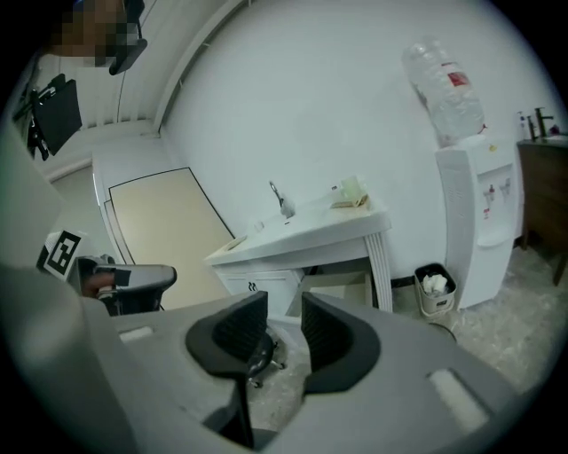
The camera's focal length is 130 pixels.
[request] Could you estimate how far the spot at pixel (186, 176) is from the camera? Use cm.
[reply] 124.0 centimeters
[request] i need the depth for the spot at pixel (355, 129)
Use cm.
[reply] 56.1 centimeters
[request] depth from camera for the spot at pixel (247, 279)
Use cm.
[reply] 68.5 centimeters
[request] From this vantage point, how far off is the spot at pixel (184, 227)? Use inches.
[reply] 40.7 inches
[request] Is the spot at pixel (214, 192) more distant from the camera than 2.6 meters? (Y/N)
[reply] N
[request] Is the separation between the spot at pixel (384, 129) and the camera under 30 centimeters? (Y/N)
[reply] N
